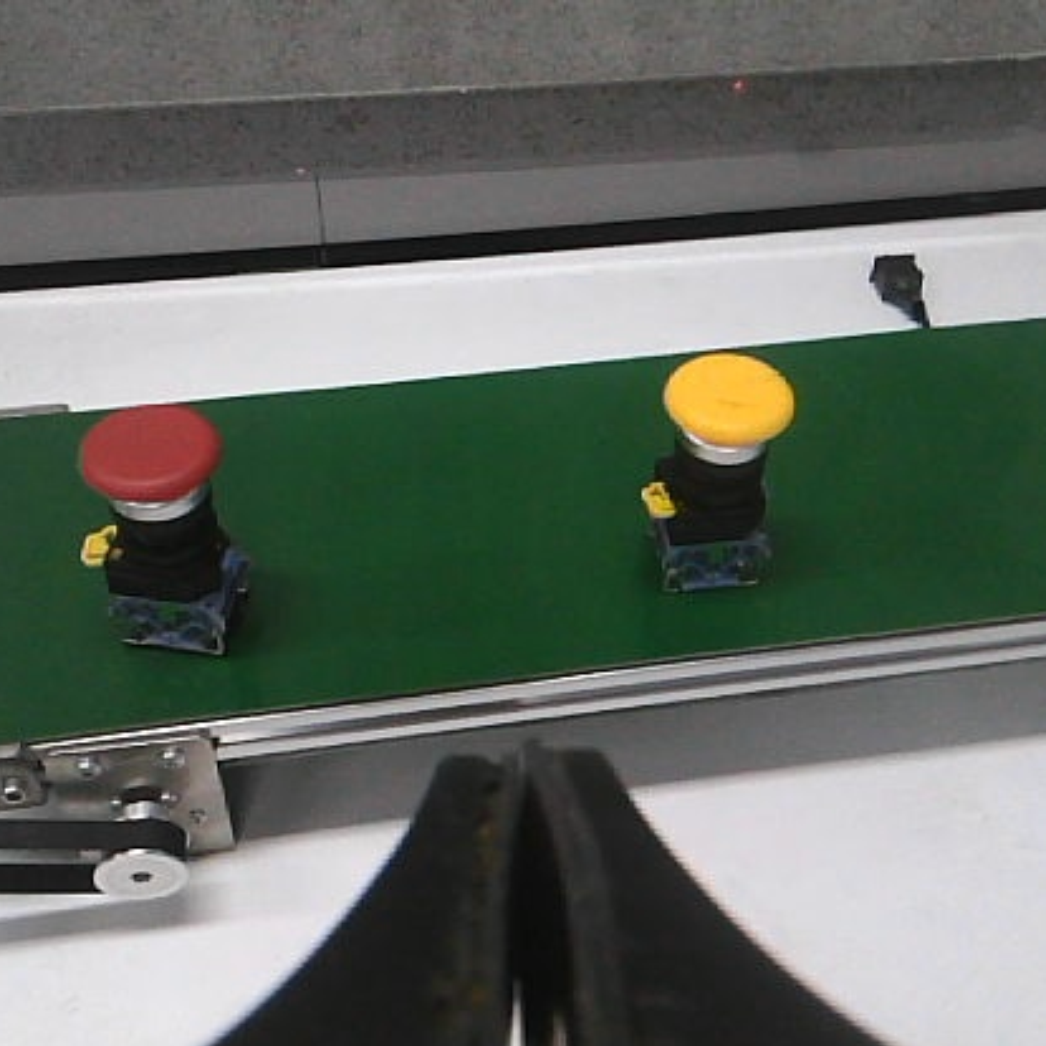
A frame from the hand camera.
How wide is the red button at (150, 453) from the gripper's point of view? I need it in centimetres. Just about 3.8 cm.
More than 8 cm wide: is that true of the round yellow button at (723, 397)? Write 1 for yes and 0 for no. 0
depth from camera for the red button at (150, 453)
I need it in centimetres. 35.2 cm, roughly.
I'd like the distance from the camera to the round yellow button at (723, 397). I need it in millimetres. Close to 375 mm.
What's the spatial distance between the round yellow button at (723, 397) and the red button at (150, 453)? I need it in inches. Approximately 6.7 in.
